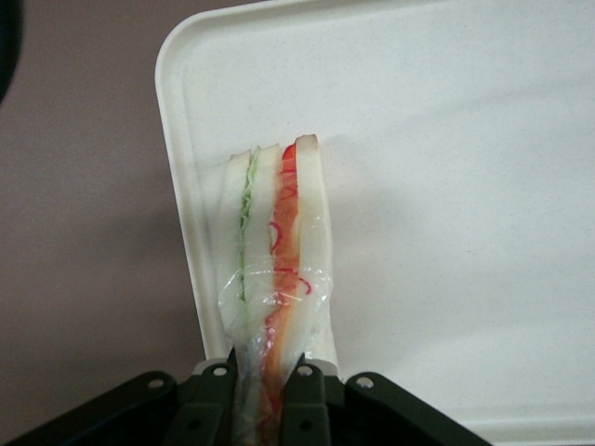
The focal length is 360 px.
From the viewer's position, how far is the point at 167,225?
222mm

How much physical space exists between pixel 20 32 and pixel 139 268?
151 mm

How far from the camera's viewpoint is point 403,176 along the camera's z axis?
20.3 centimetres

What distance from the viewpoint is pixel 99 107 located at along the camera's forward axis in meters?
0.211

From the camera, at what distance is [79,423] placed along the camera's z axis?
0.303ft

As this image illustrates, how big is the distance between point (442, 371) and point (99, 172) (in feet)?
0.802

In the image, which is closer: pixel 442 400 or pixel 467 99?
pixel 467 99

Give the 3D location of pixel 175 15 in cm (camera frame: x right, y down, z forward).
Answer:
(-6.9, -11.8, 19.8)

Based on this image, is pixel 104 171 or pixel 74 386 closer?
pixel 104 171

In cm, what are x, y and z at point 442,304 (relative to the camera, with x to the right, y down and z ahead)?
(8.5, 4.6, 21.5)

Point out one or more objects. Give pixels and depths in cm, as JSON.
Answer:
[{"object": "tray", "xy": [446, 186], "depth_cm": 20.2}, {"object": "sandwich", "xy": [274, 233], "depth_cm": 14.7}]

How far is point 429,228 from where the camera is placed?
0.680 feet

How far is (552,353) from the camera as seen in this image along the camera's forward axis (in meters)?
0.216

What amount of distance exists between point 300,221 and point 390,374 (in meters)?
0.133

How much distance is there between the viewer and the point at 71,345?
0.801 feet

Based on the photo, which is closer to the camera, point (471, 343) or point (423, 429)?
point (423, 429)

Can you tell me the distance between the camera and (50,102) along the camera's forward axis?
0.700 feet

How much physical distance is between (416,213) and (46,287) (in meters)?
0.242
